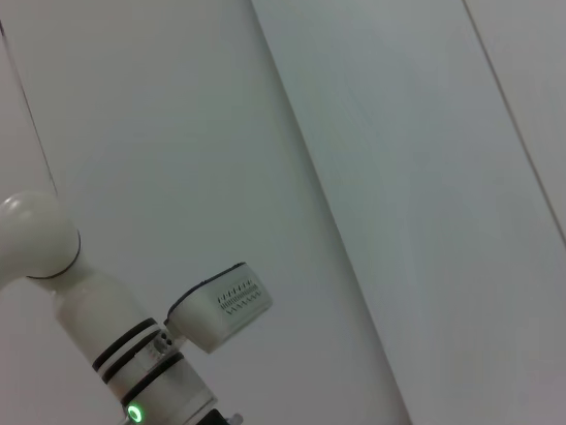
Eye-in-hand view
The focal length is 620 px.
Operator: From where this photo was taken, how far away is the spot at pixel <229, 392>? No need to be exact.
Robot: 91 centimeters
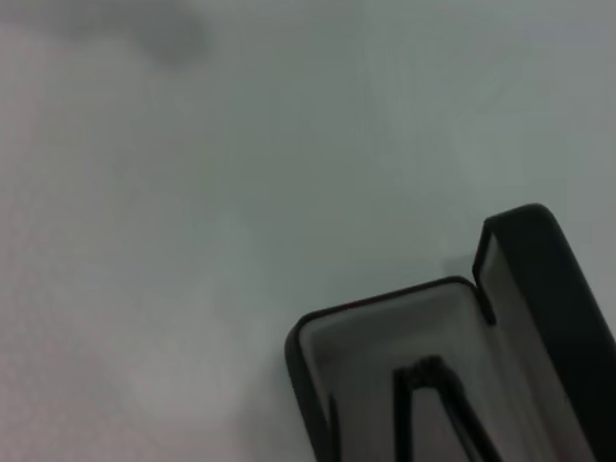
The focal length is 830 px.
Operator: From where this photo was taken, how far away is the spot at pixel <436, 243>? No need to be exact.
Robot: 30 centimeters
